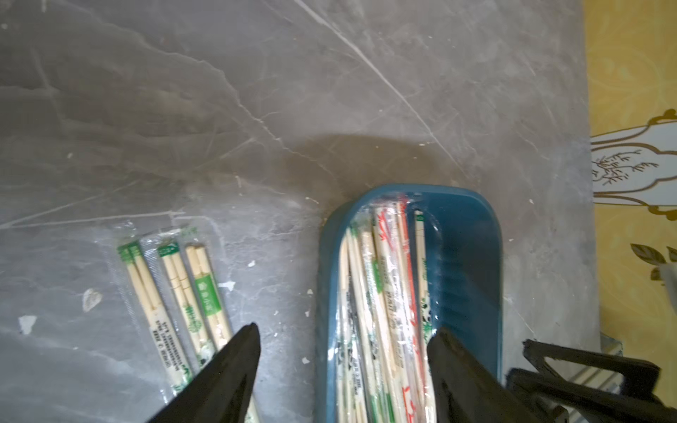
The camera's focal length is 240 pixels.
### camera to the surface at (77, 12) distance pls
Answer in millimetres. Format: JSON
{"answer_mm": 146}

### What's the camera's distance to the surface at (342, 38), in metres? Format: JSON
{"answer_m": 0.218}

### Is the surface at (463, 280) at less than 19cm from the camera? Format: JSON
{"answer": false}

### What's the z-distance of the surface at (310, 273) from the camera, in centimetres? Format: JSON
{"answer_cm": 20.6}

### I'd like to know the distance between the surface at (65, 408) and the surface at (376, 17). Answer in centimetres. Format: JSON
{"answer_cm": 36.4}

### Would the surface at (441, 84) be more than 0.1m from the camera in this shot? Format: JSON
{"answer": true}

